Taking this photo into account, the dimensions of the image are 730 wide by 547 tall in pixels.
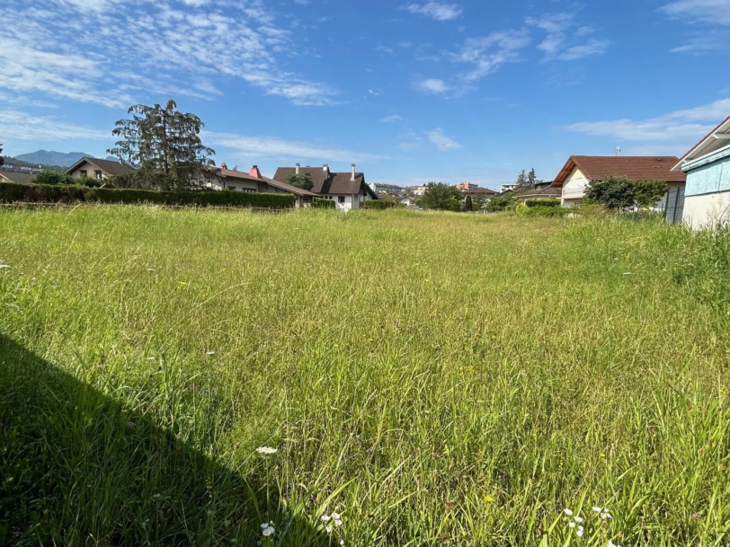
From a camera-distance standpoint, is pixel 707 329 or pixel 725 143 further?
pixel 725 143

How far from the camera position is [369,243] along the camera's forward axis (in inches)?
365

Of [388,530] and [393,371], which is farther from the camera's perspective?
[393,371]

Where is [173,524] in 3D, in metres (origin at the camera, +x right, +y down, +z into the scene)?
(-0.68, 0.89, 1.36)

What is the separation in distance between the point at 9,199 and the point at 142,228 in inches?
486

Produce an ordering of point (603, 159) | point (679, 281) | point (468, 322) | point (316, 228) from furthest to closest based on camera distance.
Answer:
point (603, 159) → point (316, 228) → point (679, 281) → point (468, 322)

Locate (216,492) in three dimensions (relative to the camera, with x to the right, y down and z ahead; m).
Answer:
(-0.58, 0.85, 1.51)

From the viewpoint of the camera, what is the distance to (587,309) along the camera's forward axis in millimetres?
4152

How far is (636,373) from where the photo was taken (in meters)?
2.74

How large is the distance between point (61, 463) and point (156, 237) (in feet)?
24.9

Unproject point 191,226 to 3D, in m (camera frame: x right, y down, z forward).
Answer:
(-4.50, -1.20, 9.98)

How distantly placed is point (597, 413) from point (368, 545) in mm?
1489

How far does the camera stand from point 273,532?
1.30m

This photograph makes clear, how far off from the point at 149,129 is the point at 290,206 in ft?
34.9

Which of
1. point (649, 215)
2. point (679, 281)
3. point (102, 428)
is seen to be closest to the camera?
point (102, 428)

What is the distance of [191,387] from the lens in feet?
7.11

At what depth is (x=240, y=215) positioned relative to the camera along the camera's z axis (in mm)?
14197

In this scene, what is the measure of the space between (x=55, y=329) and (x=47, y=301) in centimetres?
68

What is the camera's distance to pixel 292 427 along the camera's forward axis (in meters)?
1.93

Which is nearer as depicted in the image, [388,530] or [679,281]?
[388,530]

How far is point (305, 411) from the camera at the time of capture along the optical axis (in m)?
2.08

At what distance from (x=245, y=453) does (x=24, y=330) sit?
209 centimetres

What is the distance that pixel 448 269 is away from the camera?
6173mm
